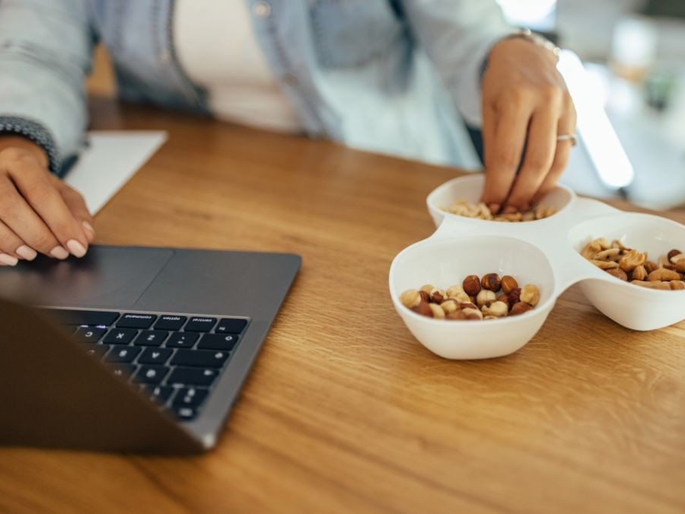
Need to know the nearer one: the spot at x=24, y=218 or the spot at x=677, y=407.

spot at x=677, y=407

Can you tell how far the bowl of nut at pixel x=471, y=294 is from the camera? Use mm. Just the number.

591

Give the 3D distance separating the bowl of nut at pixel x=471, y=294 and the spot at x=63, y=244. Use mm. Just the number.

301

